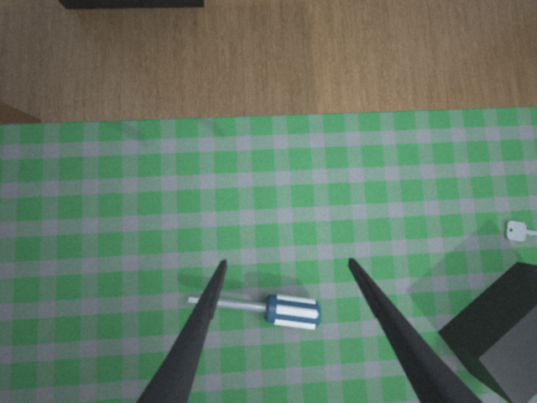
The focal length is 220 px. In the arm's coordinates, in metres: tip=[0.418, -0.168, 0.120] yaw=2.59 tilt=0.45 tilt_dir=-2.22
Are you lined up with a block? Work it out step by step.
Block: pixel (500, 335)
Spot straight below the gripper: (276, 244)
Error right in the image ≈ 0.198 m
Error up in the image ≈ -0.080 m
Image right, in the arm's axes = (cos(yaw), sin(yaw)) = (cos(2.59), sin(2.59)) = (-0.852, 0.524)
Image up, in the arm's axes = (-sin(yaw), cos(yaw)) = (-0.524, -0.852)
Move = error right · image right + error up · image up = 0.198 · (-0.852, 0.524) + (-0.080) · (-0.524, -0.852) = (-0.127, 0.172) m
Target = tip + move = (0.418, -0.168) + (-0.127, 0.172) = (0.291, 0.004) m
Length of the move = √((-0.127)² + 0.172²) = 0.214 m
Lined up (within 0.02 m)? 0.214 ≥ 0.02, so no
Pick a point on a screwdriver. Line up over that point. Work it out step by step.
Screwdriver: pixel (276, 309)
Spot straight below the gripper: (276, 244)
Error right in the image ≈ -0.003 m
Error up in the image ≈ -0.058 m
Image right, in the arm's axes = (cos(yaw), sin(yaw)) = (cos(2.59), sin(2.59)) = (-0.852, 0.524)
Image up, in the arm's axes = (-sin(yaw), cos(yaw)) = (-0.524, -0.852)
Move = error right · image right + error up · image up = -0.003 · (-0.852, 0.524) + (-0.058) · (-0.524, -0.852) = (0.033, 0.048) m
Target = tip + move = (0.418, -0.168) + (0.033, 0.048) = (0.451, -0.120) m
Length of the move = √(0.033² + 0.048²) = 0.058 m
Lined up before moving (within 0.02 m)? 0.058 ≥ 0.02, so no
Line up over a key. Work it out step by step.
Key: pixel (517, 231)
Spot straight below the gripper: (276, 244)
Error right in the image ≈ 0.273 m
Error up in the image ≈ 0.010 m
Image right, in the arm's axes = (cos(yaw), sin(yaw)) = (cos(2.59), sin(2.59)) = (-0.852, 0.524)
Image up, in the arm's axes = (-sin(yaw), cos(yaw)) = (-0.524, -0.852)
Move = error right · image right + error up · image up = 0.273 · (-0.852, 0.524) + 0.010 · (-0.524, -0.852) = (-0.238, 0.135) m
Target = tip + move = (0.418, -0.168) + (-0.238, 0.135) = (0.180, -0.033) m
Length of the move = √((-0.238)² + 0.135²) = 0.274 m
Lined up before moving (within 0.02 m)? 0.274 ≥ 0.02, so no
